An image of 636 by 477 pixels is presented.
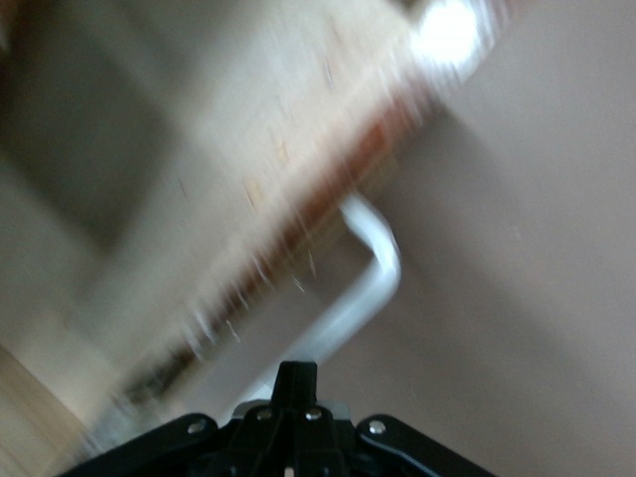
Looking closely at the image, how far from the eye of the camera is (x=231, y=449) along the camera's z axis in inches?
3.78

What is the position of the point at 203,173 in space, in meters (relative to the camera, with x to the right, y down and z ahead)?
(-0.095, -0.056, 0.308)

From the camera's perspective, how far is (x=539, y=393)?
28.6cm

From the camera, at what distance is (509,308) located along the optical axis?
0.28 meters

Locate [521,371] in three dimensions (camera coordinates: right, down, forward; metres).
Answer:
(0.150, 0.096, 0.286)

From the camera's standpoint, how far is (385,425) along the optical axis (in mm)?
108

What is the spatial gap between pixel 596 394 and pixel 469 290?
116 millimetres

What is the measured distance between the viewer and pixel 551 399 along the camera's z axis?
0.28 m

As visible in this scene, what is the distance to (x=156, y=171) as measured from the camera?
32.1 cm

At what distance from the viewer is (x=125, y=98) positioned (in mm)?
315

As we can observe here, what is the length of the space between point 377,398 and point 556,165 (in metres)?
0.22

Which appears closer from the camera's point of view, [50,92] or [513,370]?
[513,370]

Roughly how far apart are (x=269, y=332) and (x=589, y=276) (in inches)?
9.69

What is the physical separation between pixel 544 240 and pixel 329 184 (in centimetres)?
16.7

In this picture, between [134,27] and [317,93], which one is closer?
[317,93]

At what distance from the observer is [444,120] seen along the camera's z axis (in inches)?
10.28

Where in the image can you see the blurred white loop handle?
(370, 286)

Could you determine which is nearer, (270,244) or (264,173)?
(270,244)
